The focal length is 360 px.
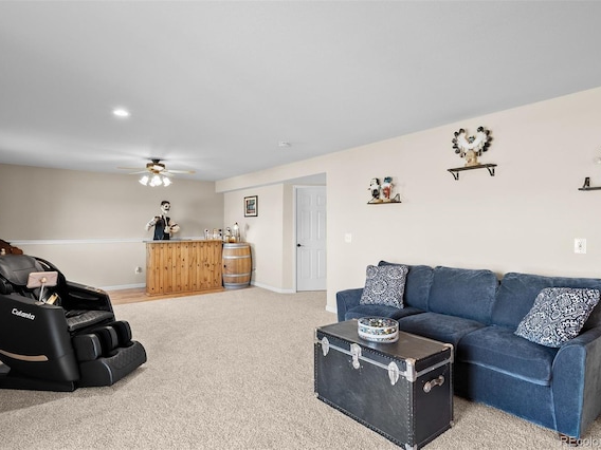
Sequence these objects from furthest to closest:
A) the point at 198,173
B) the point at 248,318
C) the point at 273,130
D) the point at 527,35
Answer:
the point at 198,173 > the point at 248,318 > the point at 273,130 > the point at 527,35

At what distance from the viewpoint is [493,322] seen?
110 inches

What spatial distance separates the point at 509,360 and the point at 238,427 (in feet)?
5.56

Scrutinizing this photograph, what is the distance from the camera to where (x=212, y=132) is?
3.81 m

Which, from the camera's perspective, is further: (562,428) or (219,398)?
(219,398)

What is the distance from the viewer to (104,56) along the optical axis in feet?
6.87

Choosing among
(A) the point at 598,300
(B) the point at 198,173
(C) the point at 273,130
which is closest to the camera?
(A) the point at 598,300

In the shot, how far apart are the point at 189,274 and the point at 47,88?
428 centimetres

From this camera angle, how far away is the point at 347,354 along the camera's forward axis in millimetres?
2260

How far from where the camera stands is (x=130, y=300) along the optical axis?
559cm

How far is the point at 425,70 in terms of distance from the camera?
7.77 ft

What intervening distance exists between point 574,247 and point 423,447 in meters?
1.96

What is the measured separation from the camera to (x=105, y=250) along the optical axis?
6470mm

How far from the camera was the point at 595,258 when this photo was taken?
2.71m

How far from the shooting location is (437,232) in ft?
12.2

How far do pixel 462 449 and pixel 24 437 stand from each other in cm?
241

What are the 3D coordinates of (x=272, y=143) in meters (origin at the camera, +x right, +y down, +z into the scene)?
(-0.34, -0.99, 4.29)

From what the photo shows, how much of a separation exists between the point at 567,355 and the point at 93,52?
10.5 feet

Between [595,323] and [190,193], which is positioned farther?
[190,193]

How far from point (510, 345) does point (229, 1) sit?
2.52m

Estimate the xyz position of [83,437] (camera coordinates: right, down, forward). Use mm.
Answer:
(-1223, 1198, 1971)

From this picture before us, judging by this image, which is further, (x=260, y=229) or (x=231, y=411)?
(x=260, y=229)

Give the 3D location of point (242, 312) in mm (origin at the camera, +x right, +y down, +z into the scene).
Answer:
(-798, 1199, 4888)
